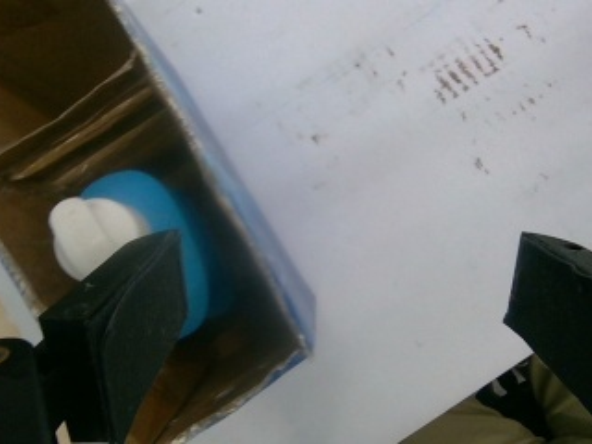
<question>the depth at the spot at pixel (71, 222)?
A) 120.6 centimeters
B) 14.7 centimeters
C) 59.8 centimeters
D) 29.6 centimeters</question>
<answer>B</answer>
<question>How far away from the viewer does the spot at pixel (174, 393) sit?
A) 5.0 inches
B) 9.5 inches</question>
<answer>B</answer>
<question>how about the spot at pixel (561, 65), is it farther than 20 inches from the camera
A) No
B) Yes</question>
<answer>A</answer>
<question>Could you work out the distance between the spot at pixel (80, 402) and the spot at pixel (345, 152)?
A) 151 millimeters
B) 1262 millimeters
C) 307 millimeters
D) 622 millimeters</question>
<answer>C</answer>
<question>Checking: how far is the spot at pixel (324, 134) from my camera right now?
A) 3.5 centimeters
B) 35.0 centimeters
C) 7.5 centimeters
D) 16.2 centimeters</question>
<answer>B</answer>
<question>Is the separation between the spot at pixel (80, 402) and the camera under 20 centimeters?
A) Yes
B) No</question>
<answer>A</answer>
